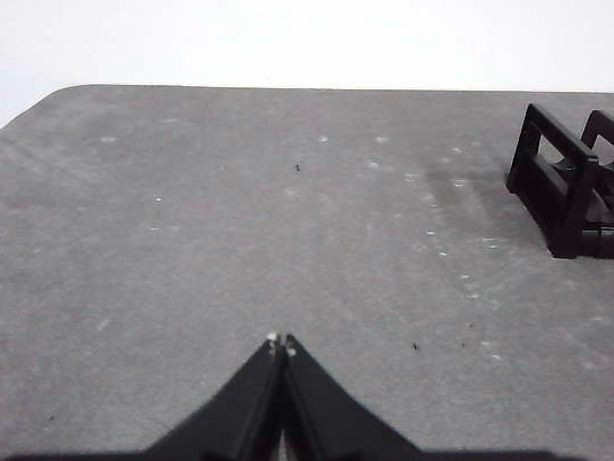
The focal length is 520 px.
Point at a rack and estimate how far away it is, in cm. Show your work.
Location: (577, 189)
Edges: (572, 132), (572, 258)
Size in the image = 258 - 132 = 126 px
True size ≈ 9.3 cm
Depth = focal length · true size / size in the image = 520 · 9.3 / 126 = 38.4 cm
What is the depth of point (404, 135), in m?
0.593
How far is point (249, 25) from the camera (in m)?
0.697
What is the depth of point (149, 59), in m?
0.719
